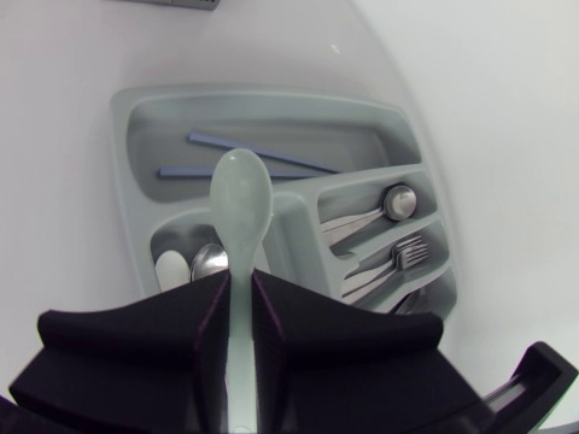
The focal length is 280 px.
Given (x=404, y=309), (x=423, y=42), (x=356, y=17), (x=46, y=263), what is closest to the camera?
(x=46, y=263)

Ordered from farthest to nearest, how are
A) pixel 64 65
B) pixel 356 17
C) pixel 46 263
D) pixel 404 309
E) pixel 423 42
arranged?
pixel 356 17
pixel 423 42
pixel 404 309
pixel 64 65
pixel 46 263

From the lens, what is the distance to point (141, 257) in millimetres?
127

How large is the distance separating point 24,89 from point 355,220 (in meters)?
0.328

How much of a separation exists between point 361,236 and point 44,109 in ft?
1.003

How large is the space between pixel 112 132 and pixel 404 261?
332 millimetres

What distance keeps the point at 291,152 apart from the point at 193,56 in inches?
5.37

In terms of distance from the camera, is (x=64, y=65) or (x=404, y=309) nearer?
(x=64, y=65)

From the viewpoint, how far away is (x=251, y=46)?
0.898 ft

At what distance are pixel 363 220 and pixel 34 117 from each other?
12.47 inches

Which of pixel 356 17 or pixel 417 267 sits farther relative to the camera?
pixel 356 17

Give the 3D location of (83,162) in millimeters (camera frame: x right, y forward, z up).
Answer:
(-136, 143, 36)

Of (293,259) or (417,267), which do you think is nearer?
(293,259)

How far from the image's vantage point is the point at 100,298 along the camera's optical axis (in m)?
0.133

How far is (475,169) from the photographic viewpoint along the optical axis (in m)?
0.499

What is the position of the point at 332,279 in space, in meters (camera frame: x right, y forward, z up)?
(0.031, 0.190, -0.044)

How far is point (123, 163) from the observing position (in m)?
0.132

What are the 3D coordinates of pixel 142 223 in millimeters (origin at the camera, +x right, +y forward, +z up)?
(-78, 132, -4)

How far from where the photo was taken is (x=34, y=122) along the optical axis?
12.1cm

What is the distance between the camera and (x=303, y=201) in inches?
7.52

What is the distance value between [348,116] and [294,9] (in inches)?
10.32

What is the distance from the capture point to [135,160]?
16.5 cm

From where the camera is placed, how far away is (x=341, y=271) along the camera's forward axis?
0.645ft
